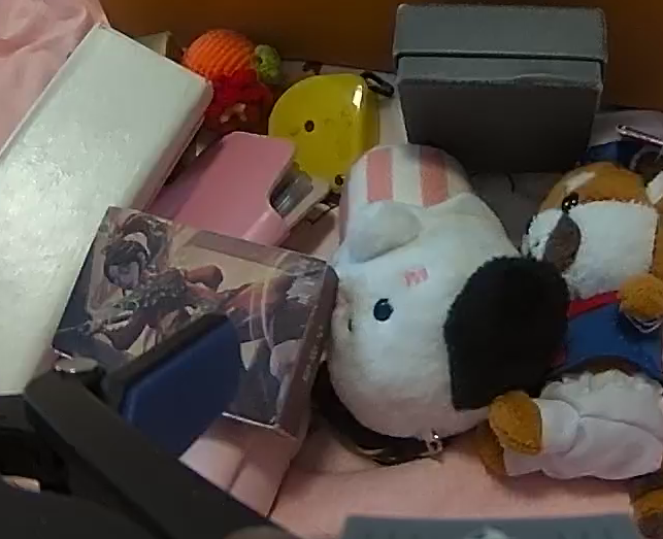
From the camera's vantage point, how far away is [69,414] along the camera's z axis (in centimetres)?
8.5

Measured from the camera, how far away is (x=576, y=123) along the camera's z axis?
0.873ft

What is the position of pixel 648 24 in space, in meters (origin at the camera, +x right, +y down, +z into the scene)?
(0.122, -0.095, 0.272)

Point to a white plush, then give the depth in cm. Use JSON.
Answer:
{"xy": [423, 301], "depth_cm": 23.5}

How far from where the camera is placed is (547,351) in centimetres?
22.4

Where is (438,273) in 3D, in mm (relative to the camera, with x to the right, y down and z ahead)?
(33, 1, 237)

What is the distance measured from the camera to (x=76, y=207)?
0.922 ft

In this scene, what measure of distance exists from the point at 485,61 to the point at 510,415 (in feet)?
0.390

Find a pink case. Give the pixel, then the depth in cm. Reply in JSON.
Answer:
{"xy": [241, 197], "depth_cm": 30.7}

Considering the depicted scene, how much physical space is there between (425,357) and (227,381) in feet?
0.377

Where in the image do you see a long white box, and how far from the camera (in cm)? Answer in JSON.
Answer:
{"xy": [60, 208], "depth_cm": 28.0}

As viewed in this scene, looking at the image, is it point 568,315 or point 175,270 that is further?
point 175,270

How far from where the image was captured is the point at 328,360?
260 millimetres

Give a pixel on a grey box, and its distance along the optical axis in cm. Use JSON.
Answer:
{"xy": [498, 86], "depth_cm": 25.1}

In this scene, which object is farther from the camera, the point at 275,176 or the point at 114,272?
the point at 275,176

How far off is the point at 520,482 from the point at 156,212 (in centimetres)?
18.3

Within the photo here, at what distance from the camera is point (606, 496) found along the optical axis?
23.7cm

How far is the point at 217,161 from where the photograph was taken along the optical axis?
329 mm

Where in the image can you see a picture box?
[194,306]

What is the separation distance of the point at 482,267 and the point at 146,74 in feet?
0.541

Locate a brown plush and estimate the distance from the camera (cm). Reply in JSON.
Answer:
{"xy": [607, 270], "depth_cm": 23.5}

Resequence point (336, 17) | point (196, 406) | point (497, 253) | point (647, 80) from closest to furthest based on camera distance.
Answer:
point (196, 406) → point (497, 253) → point (647, 80) → point (336, 17)

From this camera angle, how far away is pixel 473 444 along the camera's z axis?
0.833 feet
